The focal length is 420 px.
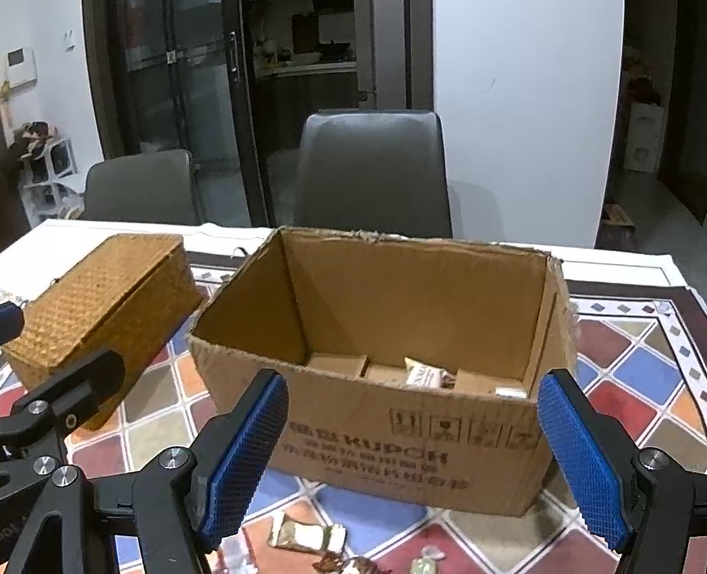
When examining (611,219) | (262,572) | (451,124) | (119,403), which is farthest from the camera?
(611,219)

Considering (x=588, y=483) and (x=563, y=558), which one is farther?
(x=563, y=558)

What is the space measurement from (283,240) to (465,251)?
0.512 ft

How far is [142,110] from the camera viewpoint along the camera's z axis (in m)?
1.663

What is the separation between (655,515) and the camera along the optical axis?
0.173 feet

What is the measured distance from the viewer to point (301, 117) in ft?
10.970

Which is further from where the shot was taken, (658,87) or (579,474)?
(658,87)

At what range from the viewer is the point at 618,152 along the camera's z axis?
2.748 m

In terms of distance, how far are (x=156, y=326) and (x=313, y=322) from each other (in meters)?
0.207

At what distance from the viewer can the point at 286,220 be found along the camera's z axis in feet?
7.959

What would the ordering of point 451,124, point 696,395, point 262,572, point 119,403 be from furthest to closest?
point 451,124 > point 119,403 > point 696,395 > point 262,572

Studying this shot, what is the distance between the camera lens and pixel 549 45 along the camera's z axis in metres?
0.988

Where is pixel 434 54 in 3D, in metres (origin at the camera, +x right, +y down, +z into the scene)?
(0.229, -0.707, 1.112)

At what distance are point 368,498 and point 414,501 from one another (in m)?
0.038

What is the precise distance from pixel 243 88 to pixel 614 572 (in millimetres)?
1686

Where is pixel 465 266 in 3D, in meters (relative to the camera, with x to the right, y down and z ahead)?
(0.087, -0.015, 0.315)

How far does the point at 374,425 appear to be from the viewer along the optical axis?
228 mm

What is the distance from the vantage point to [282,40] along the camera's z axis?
10.974 ft

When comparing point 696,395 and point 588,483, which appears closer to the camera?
point 588,483

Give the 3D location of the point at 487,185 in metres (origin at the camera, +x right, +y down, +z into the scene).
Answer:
(0.445, -0.339, 1.315)

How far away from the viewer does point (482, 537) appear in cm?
25.9

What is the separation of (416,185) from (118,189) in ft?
2.457
